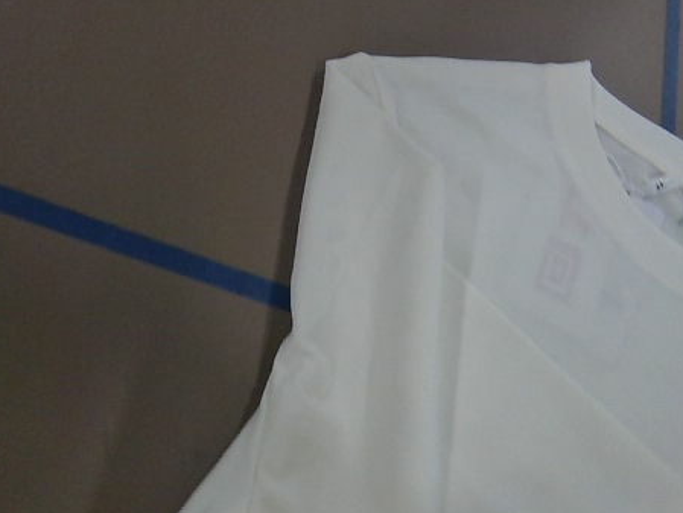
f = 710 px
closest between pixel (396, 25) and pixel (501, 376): pixel (501, 376)
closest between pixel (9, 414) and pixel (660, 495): pixel (9, 414)
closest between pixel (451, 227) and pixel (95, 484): pixel (95, 484)
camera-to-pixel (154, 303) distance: 283 millimetres
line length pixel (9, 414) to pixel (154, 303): 64 millimetres
